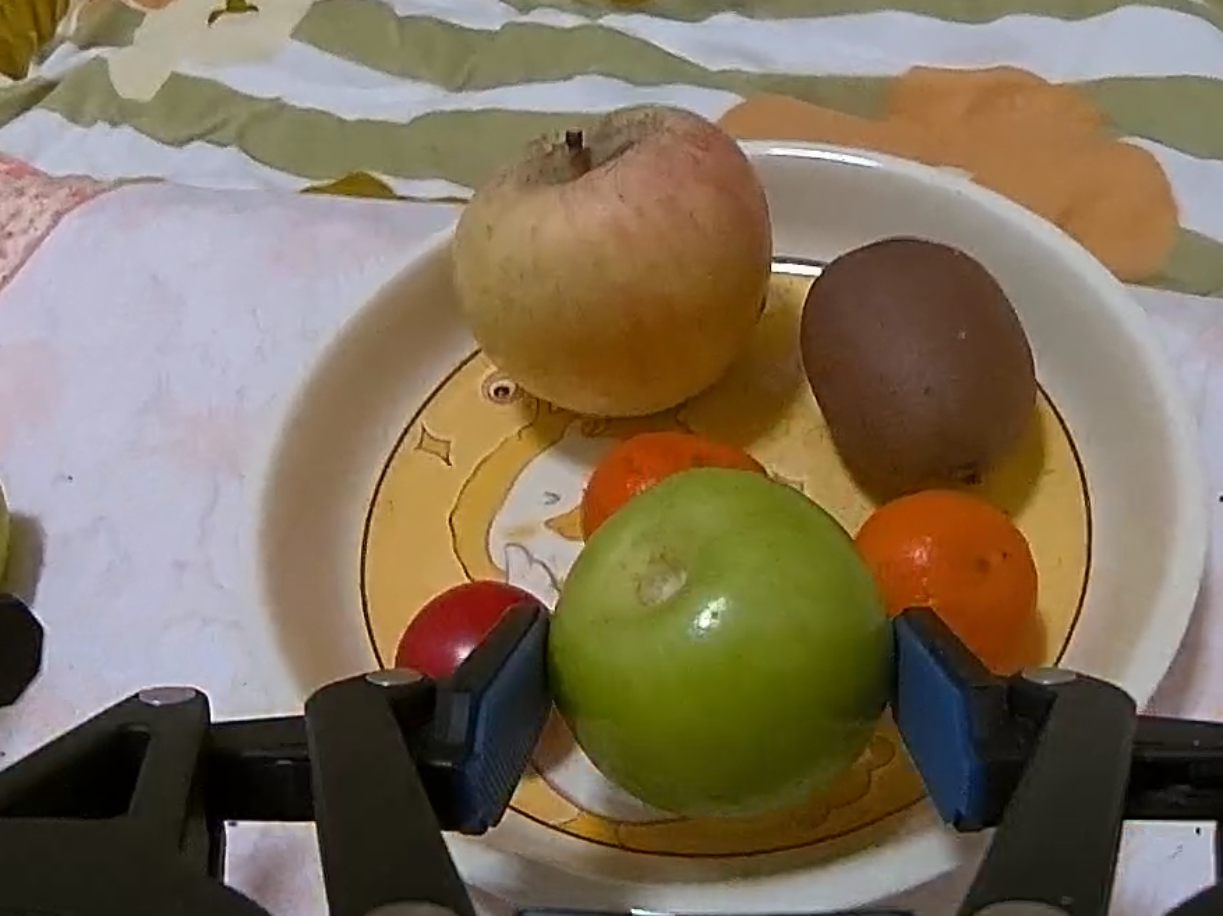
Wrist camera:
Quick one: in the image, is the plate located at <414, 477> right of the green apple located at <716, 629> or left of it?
Left

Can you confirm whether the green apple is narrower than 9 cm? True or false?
True

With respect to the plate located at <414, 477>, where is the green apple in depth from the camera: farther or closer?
Closer

